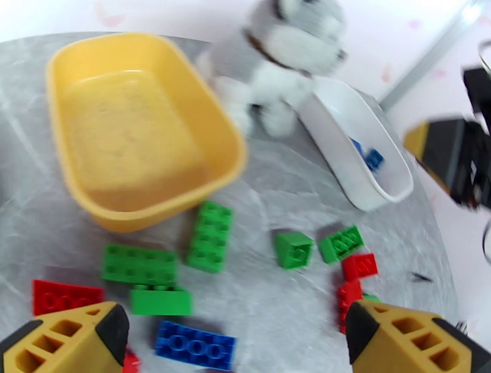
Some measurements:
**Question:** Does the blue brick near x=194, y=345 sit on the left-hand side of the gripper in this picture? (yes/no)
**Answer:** Yes.

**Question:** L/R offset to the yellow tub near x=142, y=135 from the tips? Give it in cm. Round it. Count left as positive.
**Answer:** 11

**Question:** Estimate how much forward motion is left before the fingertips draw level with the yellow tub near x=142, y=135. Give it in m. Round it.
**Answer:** 0.21

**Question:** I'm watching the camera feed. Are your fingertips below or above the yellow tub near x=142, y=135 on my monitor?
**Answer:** Below.

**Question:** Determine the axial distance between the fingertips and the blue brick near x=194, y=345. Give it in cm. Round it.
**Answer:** 4

